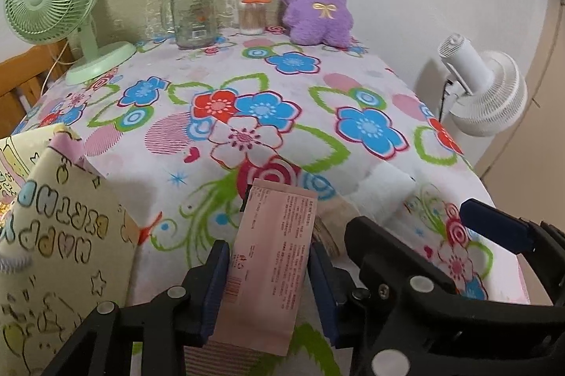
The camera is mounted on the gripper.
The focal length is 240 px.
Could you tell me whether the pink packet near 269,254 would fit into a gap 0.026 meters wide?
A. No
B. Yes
A. No
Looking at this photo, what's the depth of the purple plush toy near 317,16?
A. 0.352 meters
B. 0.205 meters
A. 0.352 meters
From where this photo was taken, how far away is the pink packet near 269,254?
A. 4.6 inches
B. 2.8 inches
A. 4.6 inches
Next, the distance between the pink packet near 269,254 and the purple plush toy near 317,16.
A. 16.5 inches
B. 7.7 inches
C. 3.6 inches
A. 16.5 inches
